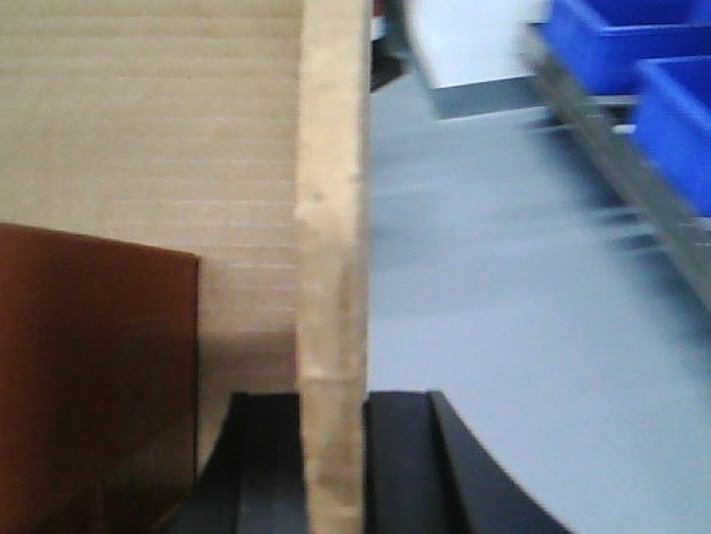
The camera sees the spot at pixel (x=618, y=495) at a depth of 42.6 inches.
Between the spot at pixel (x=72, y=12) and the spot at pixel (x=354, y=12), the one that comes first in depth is the spot at pixel (x=354, y=12).
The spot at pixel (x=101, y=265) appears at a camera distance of 5.6 inches.
